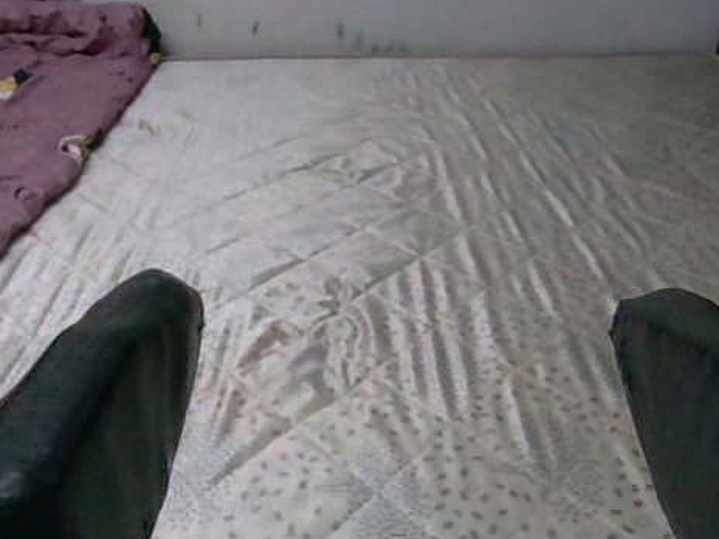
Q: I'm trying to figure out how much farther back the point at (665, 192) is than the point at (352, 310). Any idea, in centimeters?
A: 22.3 cm
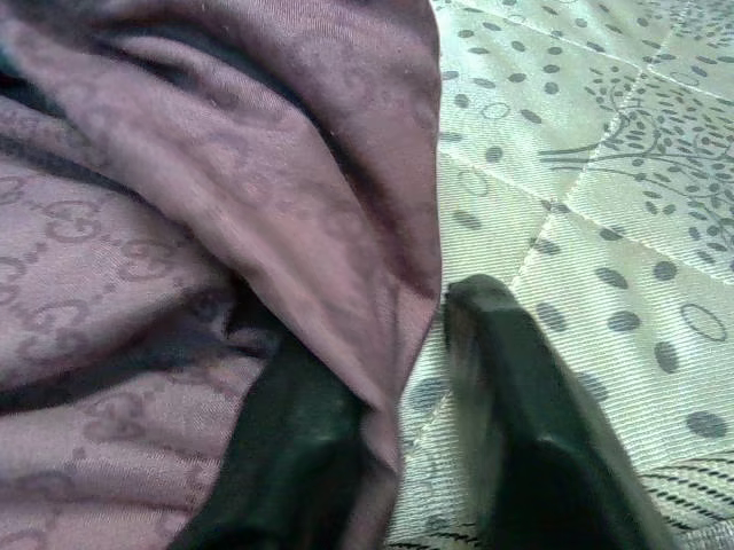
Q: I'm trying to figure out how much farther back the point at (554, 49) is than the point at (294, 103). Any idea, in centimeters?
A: 8.8 cm
